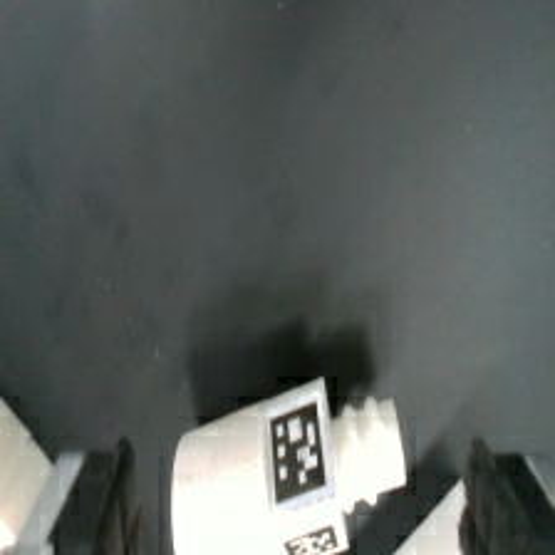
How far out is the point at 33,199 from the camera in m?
0.162

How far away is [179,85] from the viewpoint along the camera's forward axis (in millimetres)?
152

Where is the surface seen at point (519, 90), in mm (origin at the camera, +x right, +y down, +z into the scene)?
(91, -40, 151)

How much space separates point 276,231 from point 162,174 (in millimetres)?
48

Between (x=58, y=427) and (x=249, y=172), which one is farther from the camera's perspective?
(x=58, y=427)

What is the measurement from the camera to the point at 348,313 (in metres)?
0.171

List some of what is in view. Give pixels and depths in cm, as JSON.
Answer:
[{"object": "leg", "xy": [286, 471], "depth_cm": 15.0}]

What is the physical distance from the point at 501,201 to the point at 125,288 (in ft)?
0.523

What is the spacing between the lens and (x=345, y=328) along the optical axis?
0.568 feet

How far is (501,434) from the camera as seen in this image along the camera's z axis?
18.4 centimetres

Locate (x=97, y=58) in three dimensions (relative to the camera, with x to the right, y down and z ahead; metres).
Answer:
(-0.069, -0.046, 0.149)

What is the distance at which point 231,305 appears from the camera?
0.562 ft

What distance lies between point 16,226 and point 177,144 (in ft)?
0.238

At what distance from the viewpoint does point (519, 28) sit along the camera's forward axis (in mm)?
146

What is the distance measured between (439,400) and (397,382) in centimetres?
2.0

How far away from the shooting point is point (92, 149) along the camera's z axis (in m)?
0.157
